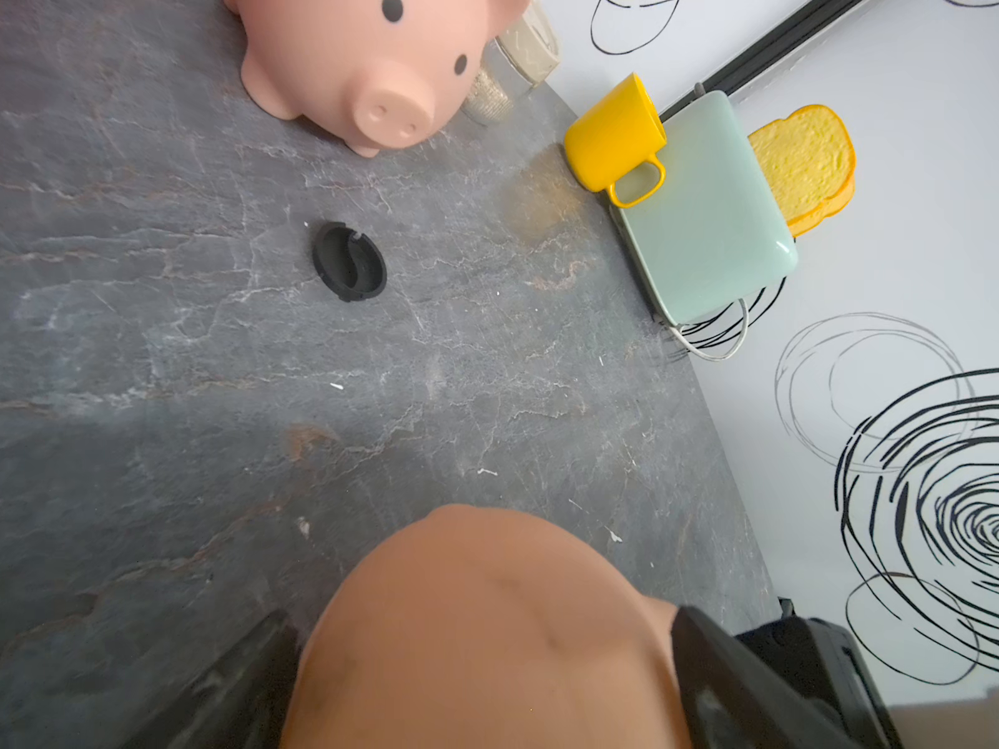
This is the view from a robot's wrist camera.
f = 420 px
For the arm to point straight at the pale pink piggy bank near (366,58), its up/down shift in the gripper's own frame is 117 millimetres up.
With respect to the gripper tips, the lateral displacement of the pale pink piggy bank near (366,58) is 43 millimetres to the left.
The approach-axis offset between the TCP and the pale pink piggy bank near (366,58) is 129 millimetres.
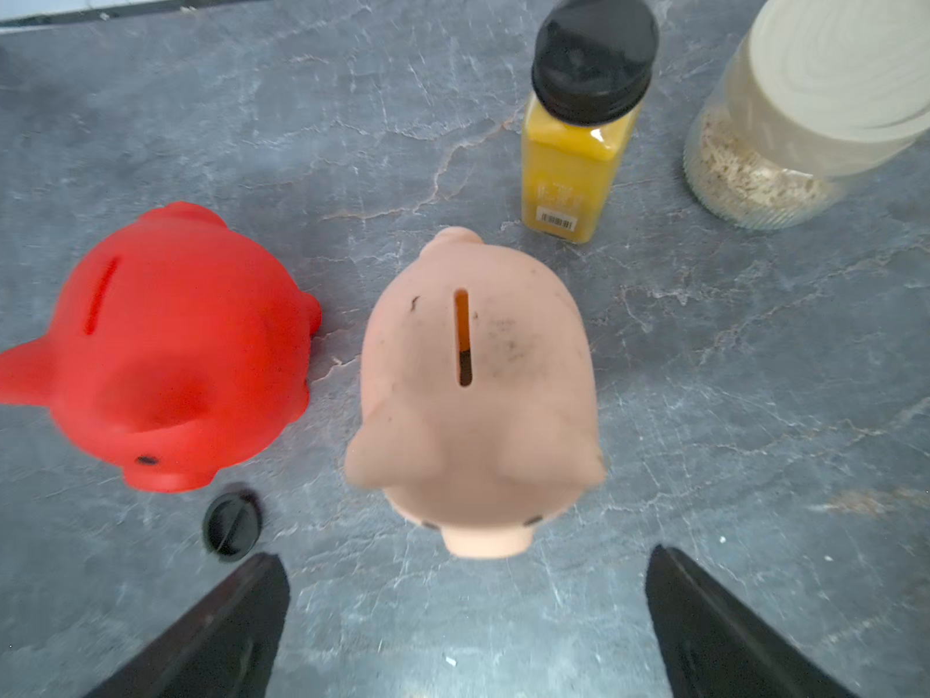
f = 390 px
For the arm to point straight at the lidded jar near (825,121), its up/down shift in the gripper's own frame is 94 millimetres up.
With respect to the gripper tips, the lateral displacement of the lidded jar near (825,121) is 138 millimetres to the right.
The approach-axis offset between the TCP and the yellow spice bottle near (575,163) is 118 millimetres.
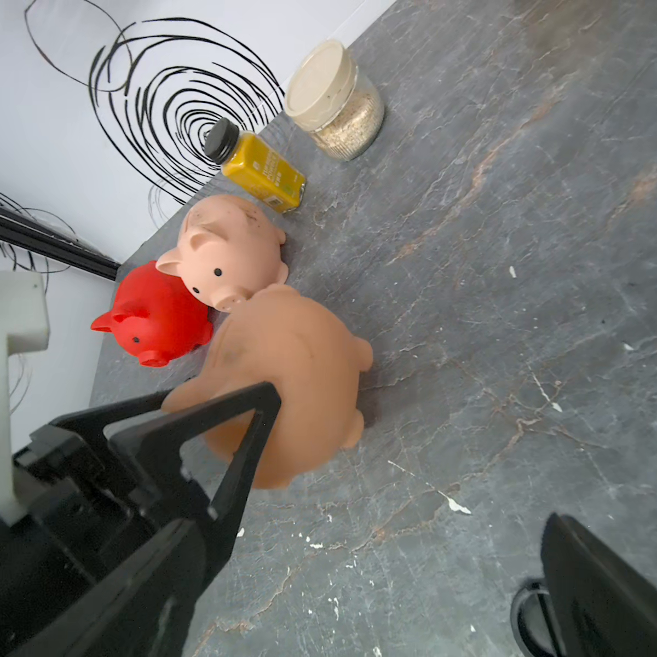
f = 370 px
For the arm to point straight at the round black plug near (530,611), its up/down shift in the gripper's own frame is 126 millimetres down.
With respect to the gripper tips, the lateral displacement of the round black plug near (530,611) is 84 millimetres to the right.
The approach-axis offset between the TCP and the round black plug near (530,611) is 50 millimetres.
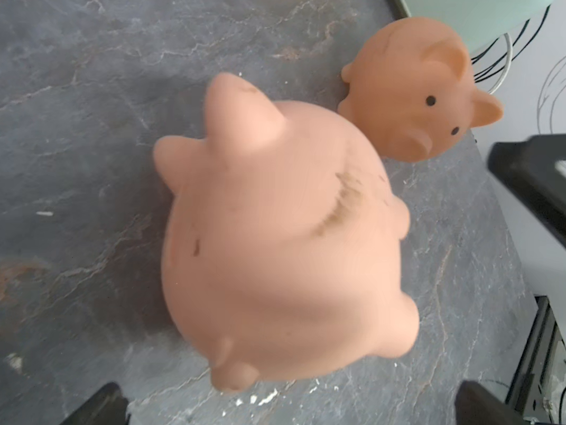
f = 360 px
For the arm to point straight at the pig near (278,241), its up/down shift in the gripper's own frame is 24 millimetres up.
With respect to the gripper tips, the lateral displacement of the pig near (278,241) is 3 millimetres to the left.
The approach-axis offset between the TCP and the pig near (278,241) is 30 millimetres.
